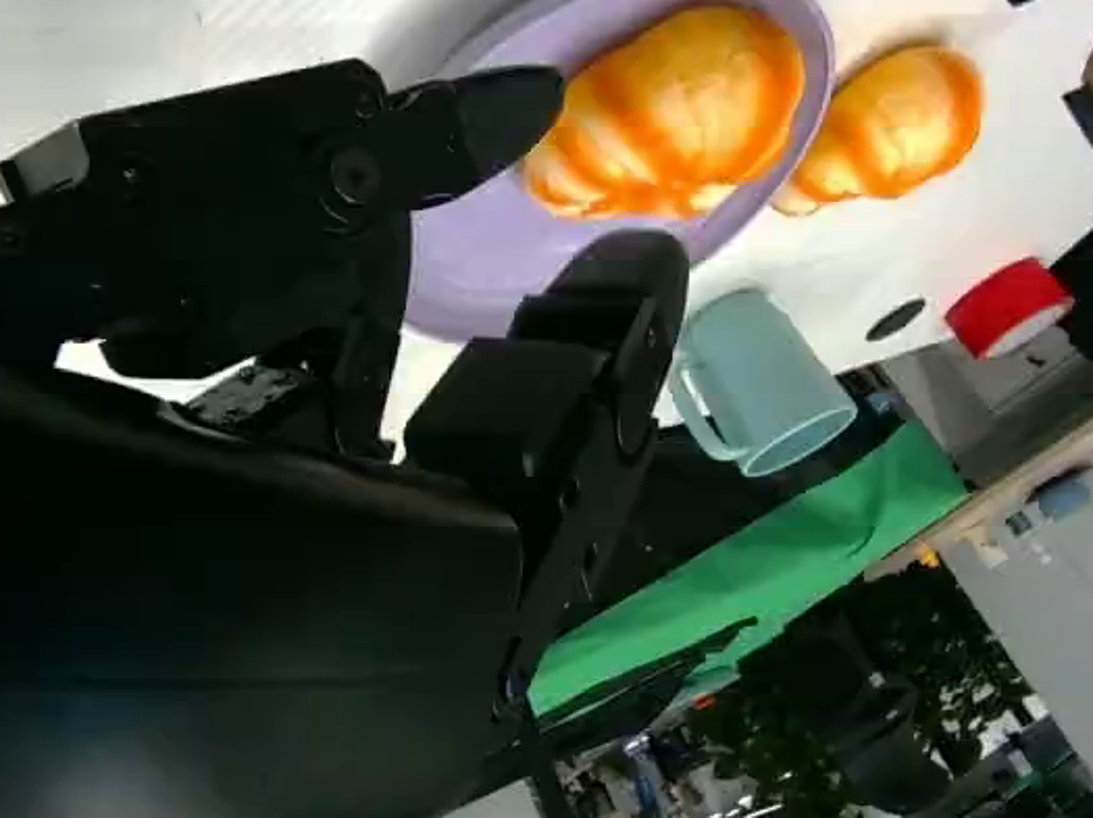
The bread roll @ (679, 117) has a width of 10.2 centimetres.
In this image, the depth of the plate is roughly 34.5 centimetres.
